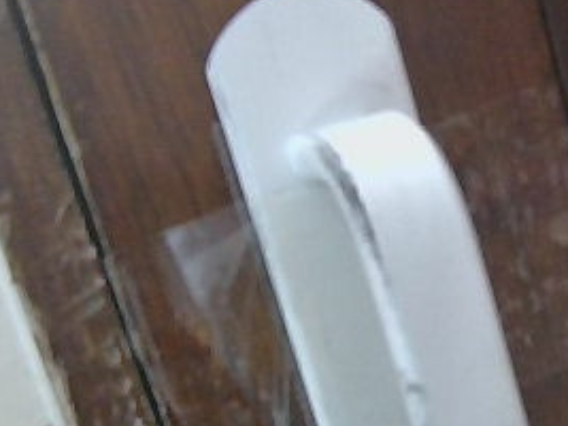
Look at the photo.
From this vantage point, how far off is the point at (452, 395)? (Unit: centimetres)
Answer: Its depth is about 12.8 cm.
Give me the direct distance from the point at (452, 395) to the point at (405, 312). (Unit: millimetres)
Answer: Roughly 13 mm in a straight line.
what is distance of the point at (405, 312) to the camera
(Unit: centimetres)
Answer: 12.8 cm from the camera.
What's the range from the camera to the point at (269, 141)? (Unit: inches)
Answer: I'd estimate 6.1 in.
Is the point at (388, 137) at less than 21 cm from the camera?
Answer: yes
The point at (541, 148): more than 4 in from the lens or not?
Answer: yes
